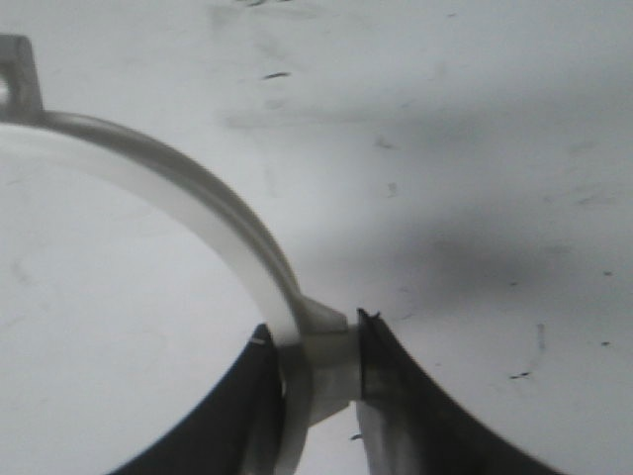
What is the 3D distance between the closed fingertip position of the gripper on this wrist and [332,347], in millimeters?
13

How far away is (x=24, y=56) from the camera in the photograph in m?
0.095

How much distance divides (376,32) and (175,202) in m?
0.206

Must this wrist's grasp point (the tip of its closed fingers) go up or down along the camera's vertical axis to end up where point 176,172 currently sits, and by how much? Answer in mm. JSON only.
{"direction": "up", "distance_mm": 42}

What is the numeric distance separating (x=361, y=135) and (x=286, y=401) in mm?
189

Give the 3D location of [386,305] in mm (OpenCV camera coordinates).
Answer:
(42, 45, 278)

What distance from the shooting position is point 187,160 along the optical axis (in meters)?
0.100

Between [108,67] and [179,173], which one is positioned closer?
[179,173]

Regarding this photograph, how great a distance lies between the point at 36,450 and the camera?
0.979 ft

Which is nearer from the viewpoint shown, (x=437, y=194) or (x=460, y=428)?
(x=460, y=428)

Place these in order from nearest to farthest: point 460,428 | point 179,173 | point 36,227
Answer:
point 460,428, point 179,173, point 36,227

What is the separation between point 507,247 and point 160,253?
19.6cm

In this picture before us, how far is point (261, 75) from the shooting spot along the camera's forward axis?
0.878ft

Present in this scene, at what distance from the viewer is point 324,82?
266mm

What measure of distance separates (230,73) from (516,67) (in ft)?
0.503

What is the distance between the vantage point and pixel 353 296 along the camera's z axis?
27.9 cm

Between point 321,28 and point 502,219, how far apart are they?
143 mm

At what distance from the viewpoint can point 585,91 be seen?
0.854ft

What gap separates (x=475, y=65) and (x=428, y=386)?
0.725 feet

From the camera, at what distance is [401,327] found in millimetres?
279

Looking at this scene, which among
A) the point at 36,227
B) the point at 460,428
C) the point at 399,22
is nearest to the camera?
the point at 460,428

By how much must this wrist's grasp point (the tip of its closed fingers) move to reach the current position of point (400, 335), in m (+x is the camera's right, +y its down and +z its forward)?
(0.047, 0.031, 0.163)

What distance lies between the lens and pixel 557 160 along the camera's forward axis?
0.265 metres

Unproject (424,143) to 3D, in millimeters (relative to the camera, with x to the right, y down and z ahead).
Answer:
(61, -45, 267)

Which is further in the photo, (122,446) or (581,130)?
(122,446)

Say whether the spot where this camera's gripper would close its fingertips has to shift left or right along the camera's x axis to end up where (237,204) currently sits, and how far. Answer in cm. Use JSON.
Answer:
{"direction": "left", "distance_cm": 1.9}

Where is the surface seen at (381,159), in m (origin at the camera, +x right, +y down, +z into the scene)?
(0.038, -0.037, 0.270)
